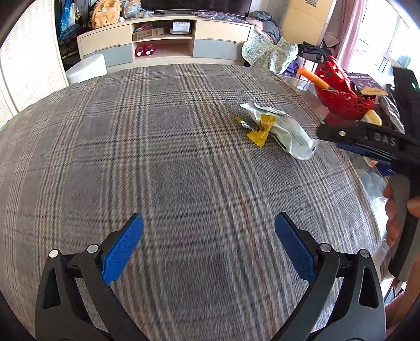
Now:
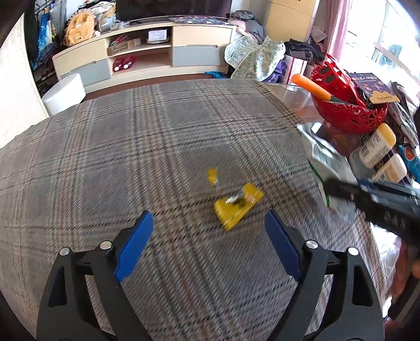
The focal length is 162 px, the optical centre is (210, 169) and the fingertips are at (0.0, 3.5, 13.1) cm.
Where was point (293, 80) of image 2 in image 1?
[300, 72]
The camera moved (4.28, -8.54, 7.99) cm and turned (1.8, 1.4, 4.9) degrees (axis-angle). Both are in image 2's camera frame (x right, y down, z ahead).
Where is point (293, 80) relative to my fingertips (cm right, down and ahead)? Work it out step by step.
Same point in image 1: (300, 72)
Lens distortion: too large to triangulate
Estimated depth ≈ 22.5 cm
Right of the camera ≈ 14.7 cm
Down from the camera ≈ -15.6 cm
From the fingertips = (right, down, depth) − fingertips = (14.7, -15.6, 22.5) − (0.0, 3.5, 13.1) = (14.7, -19.1, 9.4) cm
Between the fingers? no
